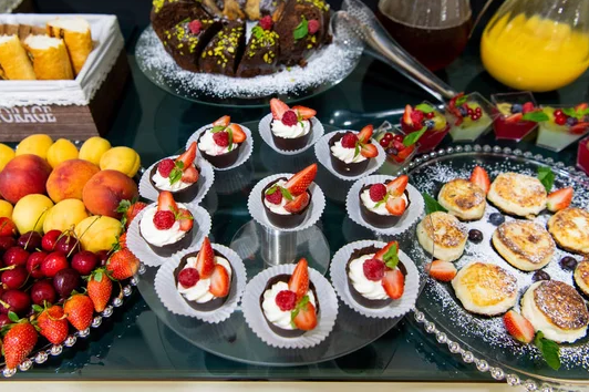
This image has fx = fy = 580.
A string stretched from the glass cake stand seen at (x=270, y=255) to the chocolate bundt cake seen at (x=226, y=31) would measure twenty-eight centimetres.
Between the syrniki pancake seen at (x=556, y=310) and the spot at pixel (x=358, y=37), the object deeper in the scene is the spot at pixel (x=358, y=37).
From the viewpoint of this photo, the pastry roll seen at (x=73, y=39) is sixty-four centimetres away.
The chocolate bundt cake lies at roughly sixty-eight centimetres from the camera.
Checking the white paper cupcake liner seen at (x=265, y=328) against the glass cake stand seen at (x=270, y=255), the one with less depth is the white paper cupcake liner.
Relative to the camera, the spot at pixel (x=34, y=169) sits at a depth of fifty-nine centimetres.
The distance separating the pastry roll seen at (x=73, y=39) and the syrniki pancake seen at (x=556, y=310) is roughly fifty-five centimetres.
